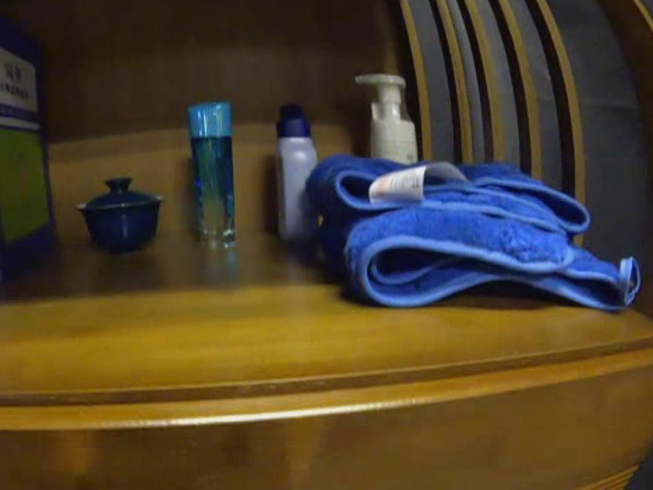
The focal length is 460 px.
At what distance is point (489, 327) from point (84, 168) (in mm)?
415

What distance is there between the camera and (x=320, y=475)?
0.425ft

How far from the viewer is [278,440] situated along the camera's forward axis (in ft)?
0.406

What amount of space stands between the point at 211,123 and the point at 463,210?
0.226 meters

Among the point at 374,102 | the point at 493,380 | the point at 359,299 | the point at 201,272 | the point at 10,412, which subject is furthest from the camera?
the point at 374,102

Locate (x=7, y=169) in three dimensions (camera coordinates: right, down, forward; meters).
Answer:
(-0.244, -0.085, 0.300)

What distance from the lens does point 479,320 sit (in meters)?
0.204

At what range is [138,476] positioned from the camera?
113 millimetres

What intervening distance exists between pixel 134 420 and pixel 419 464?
0.098 meters

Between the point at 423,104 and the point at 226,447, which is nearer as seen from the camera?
the point at 226,447

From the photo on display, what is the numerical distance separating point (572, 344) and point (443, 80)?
1.171ft

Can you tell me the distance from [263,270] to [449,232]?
0.128 meters

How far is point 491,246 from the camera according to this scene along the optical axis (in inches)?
8.36

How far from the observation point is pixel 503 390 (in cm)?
14.6

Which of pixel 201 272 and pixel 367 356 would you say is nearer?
pixel 367 356

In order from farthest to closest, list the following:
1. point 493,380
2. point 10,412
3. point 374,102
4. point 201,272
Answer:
1. point 374,102
2. point 201,272
3. point 493,380
4. point 10,412

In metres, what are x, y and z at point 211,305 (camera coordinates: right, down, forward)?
(-0.056, 0.033, 0.215)

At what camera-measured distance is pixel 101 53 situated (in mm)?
412

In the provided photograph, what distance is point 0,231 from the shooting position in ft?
0.912

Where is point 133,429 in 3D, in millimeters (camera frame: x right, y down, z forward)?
(-54, 60, 111)

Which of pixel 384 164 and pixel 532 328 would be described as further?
pixel 384 164

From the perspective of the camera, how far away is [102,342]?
0.531 feet

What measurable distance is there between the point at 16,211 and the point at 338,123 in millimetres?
340
